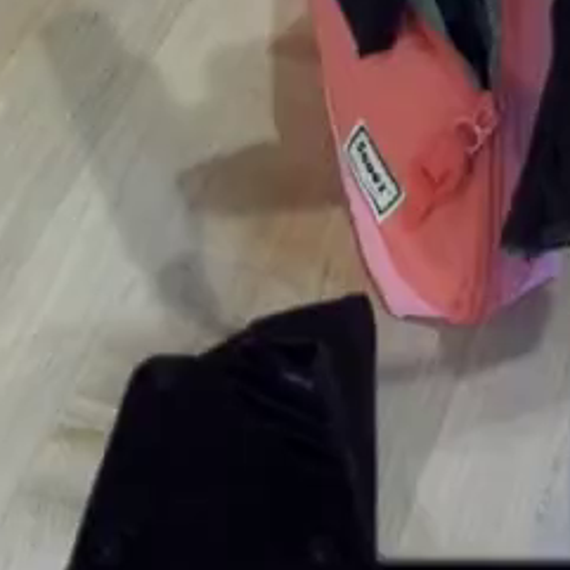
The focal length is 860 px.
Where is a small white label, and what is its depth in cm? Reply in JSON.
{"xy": [370, 169], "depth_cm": 33.7}
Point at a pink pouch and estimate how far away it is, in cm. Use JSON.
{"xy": [434, 133], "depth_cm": 30.2}
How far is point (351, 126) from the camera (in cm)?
34.3
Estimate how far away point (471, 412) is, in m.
0.345
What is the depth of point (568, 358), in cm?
35.8
